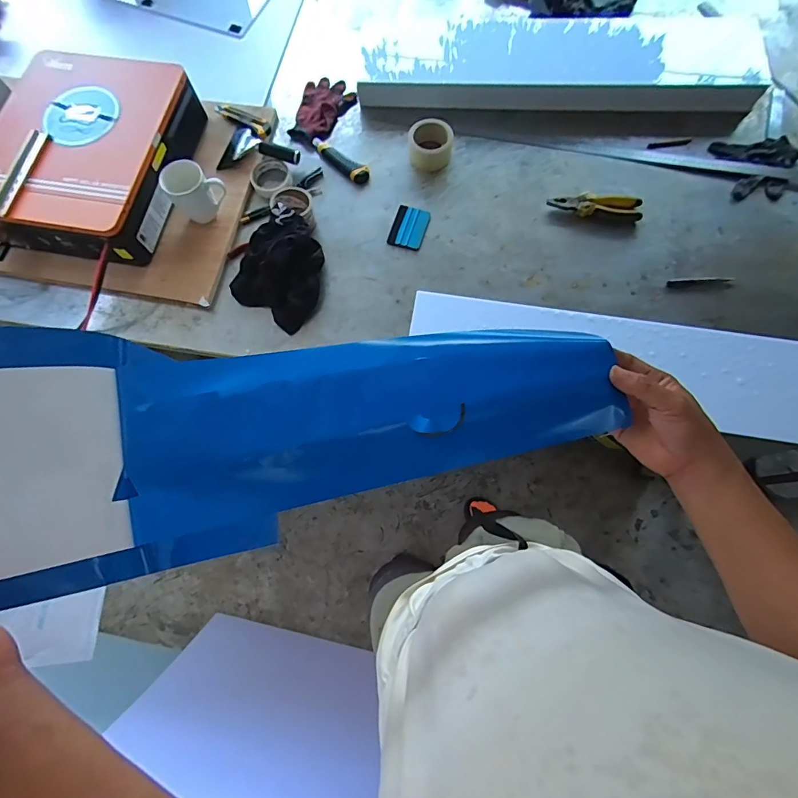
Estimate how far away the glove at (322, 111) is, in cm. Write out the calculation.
Edges: (328, 79), (304, 144)
Actual size parallel to the image plane ≈ 16.4 cm
Size in the image = √((328 − 304)² + (144 − 79)²) = 69 px
Focal length ≈ 430 px
Distance from the camera = focal length × actual size / size in the image = 430 × 16.4 / 69 = 102.2 cm
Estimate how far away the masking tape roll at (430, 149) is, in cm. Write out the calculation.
Edges: (430, 118), (430, 173)
Actual size parallel to the image plane ≈ 12.3 cm
Size in the image = 173 − 118 = 55 px
Distance from the camera = focal length × actual size / size in the image = 430 × 12.3 / 55 = 96.2 cm
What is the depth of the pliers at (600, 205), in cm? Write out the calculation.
Edges: (546, 201), (640, 209)
Actual size parallel to the image plane ≈ 20.0 cm
Size in the image = √((640 − 546)² + (209 − 201)²) = 94 px
Distance from the camera = focal length × actual size / size in the image = 430 × 20.0 / 94 = 91.5 cm
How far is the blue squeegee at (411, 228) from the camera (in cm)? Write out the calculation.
Edges: (416, 208), (402, 248)
Actual size parallel to the image plane ≈ 9.1 cm
Size in the image = √((416 − 402)² + (248 − 208)²) = 42 px
Distance from the camera = focal length × actual size / size in the image = 430 × 9.1 / 42 = 93.2 cm
